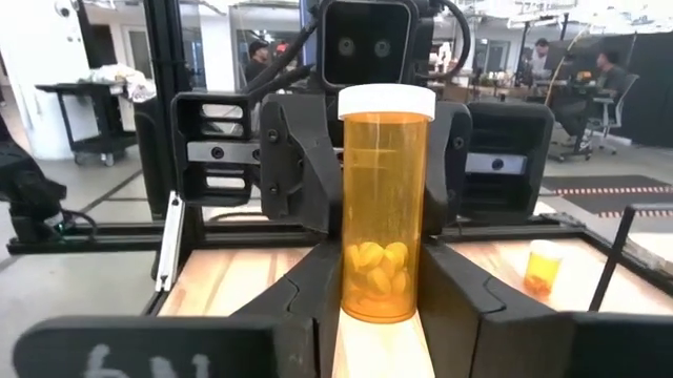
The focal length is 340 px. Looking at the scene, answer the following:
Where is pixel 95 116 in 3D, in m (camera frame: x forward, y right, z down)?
(3.702, -2.717, -0.822)

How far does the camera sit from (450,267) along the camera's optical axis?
78 mm

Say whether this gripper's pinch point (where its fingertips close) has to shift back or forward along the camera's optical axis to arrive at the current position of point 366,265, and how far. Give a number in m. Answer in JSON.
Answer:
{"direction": "back", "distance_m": 0.018}

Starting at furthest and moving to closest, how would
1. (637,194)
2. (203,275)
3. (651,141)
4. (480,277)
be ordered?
(651,141) → (637,194) → (203,275) → (480,277)

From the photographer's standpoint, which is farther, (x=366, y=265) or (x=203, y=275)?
(x=203, y=275)

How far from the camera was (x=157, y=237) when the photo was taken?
57.8cm

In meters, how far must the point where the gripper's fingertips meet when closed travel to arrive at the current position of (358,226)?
0.020

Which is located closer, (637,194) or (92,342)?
(92,342)

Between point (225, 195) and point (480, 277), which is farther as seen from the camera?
point (225, 195)

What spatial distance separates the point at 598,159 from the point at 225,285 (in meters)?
5.615

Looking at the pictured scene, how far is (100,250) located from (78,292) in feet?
5.003

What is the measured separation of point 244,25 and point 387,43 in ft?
15.080

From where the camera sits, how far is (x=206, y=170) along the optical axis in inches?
6.82

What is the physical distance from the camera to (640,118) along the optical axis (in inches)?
177.16

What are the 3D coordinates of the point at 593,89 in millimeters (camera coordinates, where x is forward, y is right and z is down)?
(4271, 3217, -1284)

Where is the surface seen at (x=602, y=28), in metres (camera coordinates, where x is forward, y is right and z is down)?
(4.404, 3.428, -2.125)

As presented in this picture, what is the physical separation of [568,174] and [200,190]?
468.5cm

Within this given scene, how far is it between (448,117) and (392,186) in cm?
7.6

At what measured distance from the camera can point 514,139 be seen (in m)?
0.169

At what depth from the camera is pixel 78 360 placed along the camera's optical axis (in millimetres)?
35

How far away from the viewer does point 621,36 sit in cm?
425.1

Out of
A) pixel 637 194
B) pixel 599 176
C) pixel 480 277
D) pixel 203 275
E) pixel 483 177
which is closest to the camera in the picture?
pixel 480 277

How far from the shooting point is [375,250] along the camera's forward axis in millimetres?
91

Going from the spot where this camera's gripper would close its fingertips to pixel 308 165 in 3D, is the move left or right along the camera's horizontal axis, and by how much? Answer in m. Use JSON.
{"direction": "left", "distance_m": 0.022}

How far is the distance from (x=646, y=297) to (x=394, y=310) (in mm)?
606

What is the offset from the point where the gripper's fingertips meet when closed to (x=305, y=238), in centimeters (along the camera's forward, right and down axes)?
(49.0, -7.3, 6.7)

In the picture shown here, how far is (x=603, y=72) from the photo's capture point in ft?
13.900
